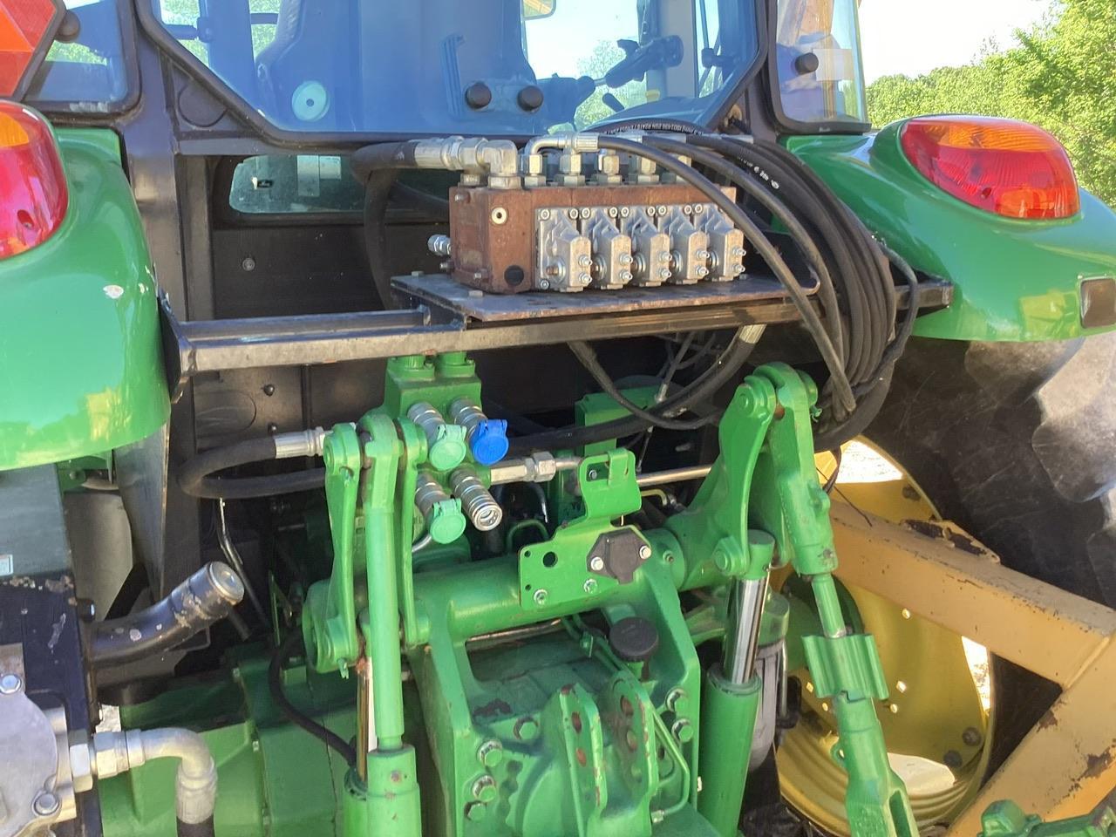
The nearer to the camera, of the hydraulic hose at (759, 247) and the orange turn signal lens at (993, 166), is the hydraulic hose.
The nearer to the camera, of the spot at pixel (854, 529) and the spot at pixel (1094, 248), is the spot at pixel (1094, 248).
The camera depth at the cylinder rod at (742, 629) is 7 feet.
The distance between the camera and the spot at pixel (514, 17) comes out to 8 feet.
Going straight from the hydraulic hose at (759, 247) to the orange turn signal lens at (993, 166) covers 2 feet.
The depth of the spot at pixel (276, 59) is 7 feet.
